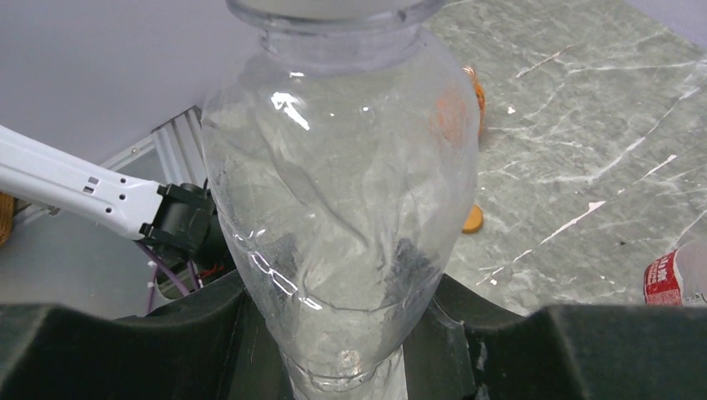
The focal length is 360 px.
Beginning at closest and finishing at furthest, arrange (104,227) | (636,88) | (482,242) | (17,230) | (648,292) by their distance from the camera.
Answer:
(648,292) → (482,242) → (636,88) → (104,227) → (17,230)

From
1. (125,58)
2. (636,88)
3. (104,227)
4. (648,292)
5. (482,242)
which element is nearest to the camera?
(648,292)

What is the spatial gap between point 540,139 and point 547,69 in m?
0.129

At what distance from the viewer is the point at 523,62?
571 millimetres

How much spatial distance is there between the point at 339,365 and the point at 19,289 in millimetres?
772

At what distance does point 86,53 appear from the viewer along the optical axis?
524 mm

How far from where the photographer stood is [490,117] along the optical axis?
0.542 metres

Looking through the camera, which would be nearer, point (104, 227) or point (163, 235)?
point (163, 235)

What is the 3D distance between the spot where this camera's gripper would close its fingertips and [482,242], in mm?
360

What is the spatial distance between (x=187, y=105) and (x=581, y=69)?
2.211 ft

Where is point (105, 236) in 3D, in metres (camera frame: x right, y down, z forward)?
(-0.427, 0.064, 0.601)

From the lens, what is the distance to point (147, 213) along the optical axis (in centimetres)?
39.3

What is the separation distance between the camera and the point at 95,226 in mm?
614

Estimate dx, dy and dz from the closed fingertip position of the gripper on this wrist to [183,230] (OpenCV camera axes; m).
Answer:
(-0.199, 0.018, 0.268)

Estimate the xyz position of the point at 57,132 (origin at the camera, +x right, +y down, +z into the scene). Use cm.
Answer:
(-50.2, -10.9, 59.5)

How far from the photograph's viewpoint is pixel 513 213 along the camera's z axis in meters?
0.474

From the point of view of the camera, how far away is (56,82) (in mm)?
534

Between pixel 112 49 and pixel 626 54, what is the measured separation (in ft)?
2.536

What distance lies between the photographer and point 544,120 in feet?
1.708

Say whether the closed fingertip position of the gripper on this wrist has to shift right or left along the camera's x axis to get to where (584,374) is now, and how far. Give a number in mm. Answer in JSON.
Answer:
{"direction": "right", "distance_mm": 25}

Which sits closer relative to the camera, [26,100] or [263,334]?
[263,334]

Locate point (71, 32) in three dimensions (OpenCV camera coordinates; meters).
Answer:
(-0.401, -0.230, 0.497)

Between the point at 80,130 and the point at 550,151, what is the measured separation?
752 millimetres

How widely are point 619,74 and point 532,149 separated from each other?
18.1cm

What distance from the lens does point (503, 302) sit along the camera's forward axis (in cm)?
43.2

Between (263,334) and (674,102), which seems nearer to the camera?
(263,334)

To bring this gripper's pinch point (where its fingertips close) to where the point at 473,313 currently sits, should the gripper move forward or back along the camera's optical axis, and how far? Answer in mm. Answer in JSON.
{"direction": "back", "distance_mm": 78}
